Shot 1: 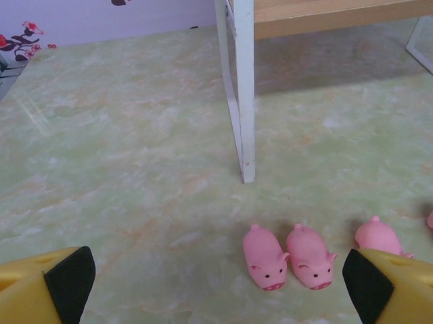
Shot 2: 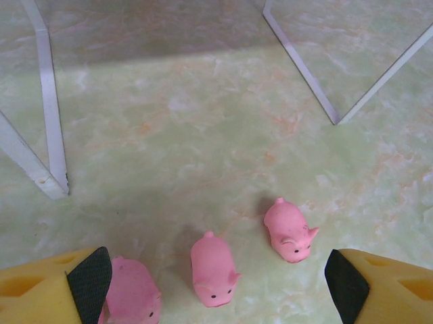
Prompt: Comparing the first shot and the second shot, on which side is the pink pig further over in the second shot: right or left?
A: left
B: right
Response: A

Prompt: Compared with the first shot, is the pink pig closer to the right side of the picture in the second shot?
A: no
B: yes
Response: A

